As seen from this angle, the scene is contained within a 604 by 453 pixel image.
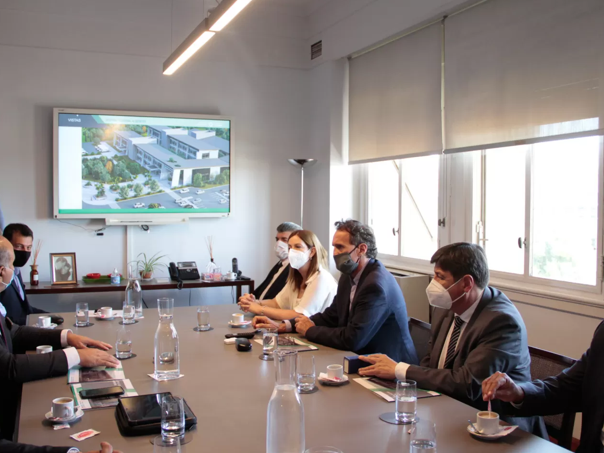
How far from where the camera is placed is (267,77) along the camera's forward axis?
631cm

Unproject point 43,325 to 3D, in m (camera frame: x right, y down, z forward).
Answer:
(-1.46, 0.56, 3.15)

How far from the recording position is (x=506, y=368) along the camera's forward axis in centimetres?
208

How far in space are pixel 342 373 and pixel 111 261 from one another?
13.5 feet

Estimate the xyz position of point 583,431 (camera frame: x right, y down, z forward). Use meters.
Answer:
(1.00, 0.73, 1.99)

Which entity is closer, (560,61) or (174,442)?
(174,442)

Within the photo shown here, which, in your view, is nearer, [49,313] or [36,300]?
[49,313]

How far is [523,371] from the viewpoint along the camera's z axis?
2.15 m

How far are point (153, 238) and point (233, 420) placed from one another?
14.2ft

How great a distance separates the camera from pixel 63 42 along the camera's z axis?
214 inches

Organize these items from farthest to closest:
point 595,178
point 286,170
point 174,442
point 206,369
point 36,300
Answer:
point 286,170
point 36,300
point 595,178
point 206,369
point 174,442

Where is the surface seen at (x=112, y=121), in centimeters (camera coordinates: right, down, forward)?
(-190, -105, 555)

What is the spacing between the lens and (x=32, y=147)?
5.39 metres

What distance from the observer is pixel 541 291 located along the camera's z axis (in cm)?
377

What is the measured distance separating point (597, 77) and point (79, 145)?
4.48 metres

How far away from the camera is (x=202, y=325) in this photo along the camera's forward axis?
3.19m

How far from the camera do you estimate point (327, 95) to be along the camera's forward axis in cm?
605

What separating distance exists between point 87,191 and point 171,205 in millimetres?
830

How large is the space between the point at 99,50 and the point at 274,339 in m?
4.14

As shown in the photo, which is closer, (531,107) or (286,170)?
(531,107)

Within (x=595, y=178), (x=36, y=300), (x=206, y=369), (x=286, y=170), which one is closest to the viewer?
(x=206, y=369)

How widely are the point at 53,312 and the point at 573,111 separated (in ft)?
16.1

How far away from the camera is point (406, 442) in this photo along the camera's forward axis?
1624mm
